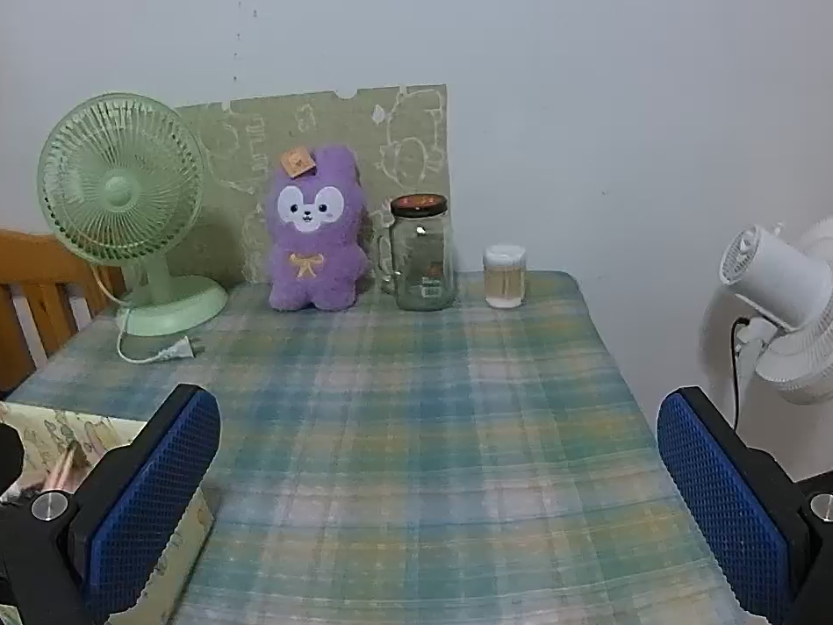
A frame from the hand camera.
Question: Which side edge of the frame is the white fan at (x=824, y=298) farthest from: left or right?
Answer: left

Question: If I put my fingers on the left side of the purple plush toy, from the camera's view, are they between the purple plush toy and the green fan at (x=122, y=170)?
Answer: yes

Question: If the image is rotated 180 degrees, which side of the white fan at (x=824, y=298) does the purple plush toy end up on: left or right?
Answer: right

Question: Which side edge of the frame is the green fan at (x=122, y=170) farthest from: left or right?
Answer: right

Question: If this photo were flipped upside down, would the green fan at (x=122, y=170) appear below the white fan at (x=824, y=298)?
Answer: yes

